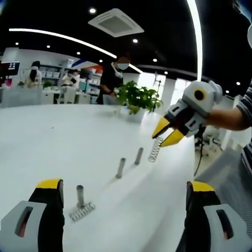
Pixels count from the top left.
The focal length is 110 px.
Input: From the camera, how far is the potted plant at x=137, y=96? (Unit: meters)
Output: Around 0.865 m
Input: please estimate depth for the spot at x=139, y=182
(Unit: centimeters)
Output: Around 26.2 cm
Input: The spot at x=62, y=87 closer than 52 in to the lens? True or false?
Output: False
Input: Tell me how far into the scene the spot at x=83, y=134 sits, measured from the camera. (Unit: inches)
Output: Around 18.6 in
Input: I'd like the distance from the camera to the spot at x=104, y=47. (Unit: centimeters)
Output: Around 377.8 cm
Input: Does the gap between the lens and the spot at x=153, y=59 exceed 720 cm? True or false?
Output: False
